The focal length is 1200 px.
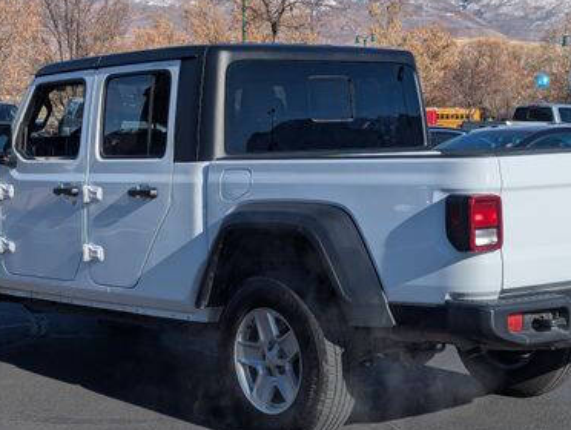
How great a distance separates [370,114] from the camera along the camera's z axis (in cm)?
728

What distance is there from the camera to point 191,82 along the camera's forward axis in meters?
6.58

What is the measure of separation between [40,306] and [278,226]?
8.41 ft

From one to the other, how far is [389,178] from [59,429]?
7.80 ft

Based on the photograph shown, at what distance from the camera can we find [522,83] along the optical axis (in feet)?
260

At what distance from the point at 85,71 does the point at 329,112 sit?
154cm

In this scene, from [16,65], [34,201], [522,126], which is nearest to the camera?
[34,201]

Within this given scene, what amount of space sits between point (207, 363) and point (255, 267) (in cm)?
213

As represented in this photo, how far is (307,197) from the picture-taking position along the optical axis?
584 centimetres

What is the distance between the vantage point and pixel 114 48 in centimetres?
5684

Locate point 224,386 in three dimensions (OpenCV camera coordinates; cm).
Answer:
(-32, 91, 647)

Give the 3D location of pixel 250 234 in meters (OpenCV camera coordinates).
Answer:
(-0.17, 0.10, 6.10)

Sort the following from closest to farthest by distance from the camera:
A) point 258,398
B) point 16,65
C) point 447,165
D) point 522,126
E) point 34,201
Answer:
point 447,165
point 258,398
point 34,201
point 522,126
point 16,65

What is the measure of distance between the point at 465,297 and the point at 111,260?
2.39 metres

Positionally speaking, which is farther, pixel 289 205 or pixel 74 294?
pixel 74 294

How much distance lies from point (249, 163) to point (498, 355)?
2045mm

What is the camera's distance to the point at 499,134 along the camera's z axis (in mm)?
17973

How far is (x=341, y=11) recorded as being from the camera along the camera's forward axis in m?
50.9

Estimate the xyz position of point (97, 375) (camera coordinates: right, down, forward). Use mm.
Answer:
(-1225, 1044, 7904)

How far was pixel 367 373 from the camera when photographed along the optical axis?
25.2 ft

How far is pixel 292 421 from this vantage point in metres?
6.00

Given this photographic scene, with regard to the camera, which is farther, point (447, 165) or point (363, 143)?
point (363, 143)
